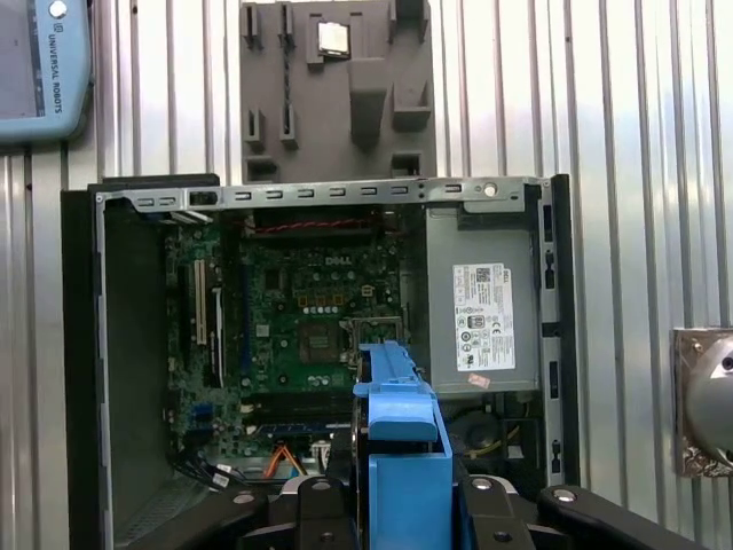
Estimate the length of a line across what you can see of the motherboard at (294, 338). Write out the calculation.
Real size ≈ 24.3 cm
Edges: (168, 340), (404, 338)
Size in pixels = √((404 − 168)² + (340 − 338)²) = 236 px
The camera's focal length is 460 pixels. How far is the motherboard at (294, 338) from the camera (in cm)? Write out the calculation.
Distance from the camera = focal length × real size / size in pixels = 460 × 24.3 / 236 = 47.4 cm
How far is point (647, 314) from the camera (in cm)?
49.5
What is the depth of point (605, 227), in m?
0.496
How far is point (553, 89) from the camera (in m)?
0.500
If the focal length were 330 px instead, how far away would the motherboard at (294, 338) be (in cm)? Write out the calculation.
Distance from the camera = focal length × real size / size in pixels = 330 × 24.3 / 236 = 34.0 cm
